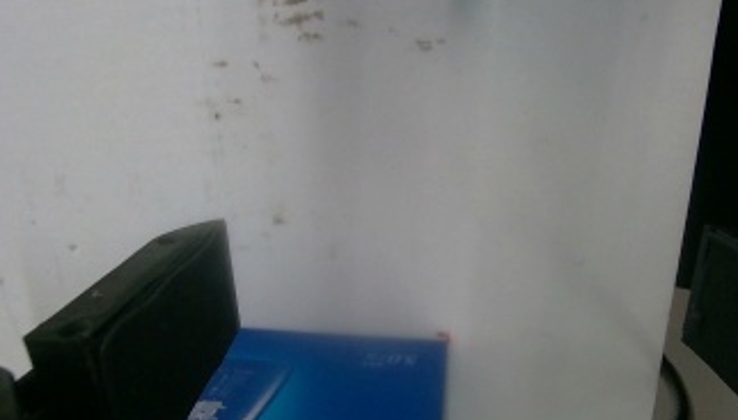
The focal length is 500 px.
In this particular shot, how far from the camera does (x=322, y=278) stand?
0.339 m

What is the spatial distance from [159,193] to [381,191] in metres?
0.150

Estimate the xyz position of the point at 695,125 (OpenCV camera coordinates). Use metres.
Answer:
(0.190, -0.050, 0.275)

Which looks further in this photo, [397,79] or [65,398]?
[397,79]

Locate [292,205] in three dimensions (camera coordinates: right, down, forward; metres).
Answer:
(-0.049, -0.003, 0.330)

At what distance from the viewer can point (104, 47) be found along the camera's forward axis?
0.327m

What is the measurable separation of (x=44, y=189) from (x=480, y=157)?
0.296 meters

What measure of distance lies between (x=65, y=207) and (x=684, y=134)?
0.404m

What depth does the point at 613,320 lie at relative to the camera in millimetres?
310

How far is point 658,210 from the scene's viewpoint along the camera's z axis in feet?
0.949

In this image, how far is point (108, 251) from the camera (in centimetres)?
36.3

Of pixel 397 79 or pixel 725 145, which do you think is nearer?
pixel 397 79

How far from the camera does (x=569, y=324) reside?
0.316 metres

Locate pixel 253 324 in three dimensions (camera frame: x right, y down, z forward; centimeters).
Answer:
(-8.1, 8.1, 35.7)

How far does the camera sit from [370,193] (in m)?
0.319

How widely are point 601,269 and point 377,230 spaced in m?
0.146

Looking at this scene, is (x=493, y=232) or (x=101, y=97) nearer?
(x=493, y=232)

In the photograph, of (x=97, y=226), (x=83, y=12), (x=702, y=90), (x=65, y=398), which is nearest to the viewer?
(x=65, y=398)

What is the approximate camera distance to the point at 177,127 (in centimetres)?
33.1

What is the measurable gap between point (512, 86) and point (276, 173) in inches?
6.15

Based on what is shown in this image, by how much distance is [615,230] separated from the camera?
296mm

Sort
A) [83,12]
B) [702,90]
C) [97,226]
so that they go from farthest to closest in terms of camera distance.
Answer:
[97,226], [83,12], [702,90]

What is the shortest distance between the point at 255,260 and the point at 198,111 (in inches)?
4.06
